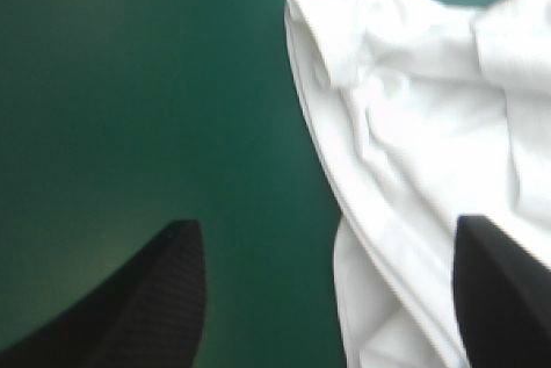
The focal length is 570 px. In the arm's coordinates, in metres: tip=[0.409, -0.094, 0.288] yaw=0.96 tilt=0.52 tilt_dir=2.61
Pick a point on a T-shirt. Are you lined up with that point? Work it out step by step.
T-shirt: at (514, 124)
Where the gripper would land: (344, 219)
Offset right in the picture ≈ 0.096 m
Offset up in the picture ≈ 0.050 m
Picture right, in the arm's axes = (cos(yaw), sin(yaw)) = (cos(0.96), sin(0.96)) = (0.574, 0.819)
Picture up, in the arm's axes = (-sin(yaw), cos(yaw)) = (-0.819, 0.574)
Move = offset right × picture right + offset up × picture up = 0.096 × (0.574, 0.819) + 0.050 × (-0.819, 0.574) = (0.014, 0.107) m
New position = tip + move = (0.409, -0.094) + (0.014, 0.107) = (0.423, 0.013) m
Distance to move = √(0.014² + 0.107²) = 0.108 m
Lined up (within 0.02 m)? 0.108 ≥ 0.02, so no
